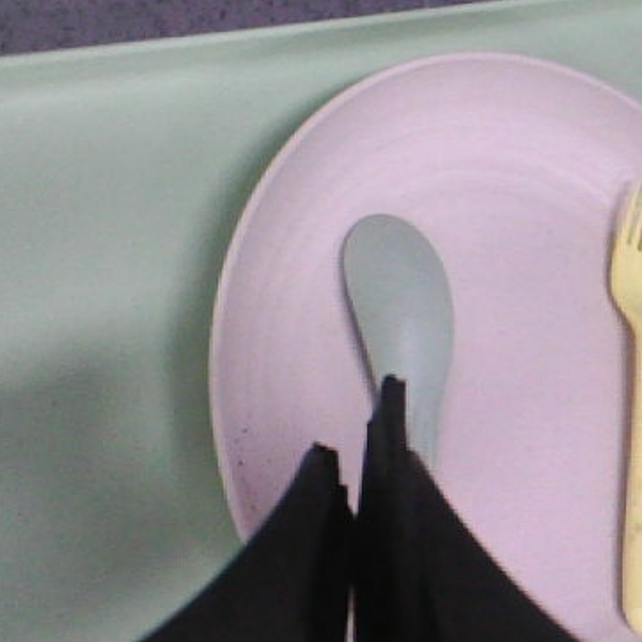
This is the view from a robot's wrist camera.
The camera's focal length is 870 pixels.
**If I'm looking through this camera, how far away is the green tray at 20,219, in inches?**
9.4 inches.

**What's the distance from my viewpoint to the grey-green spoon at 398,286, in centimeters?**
26.9 centimeters.

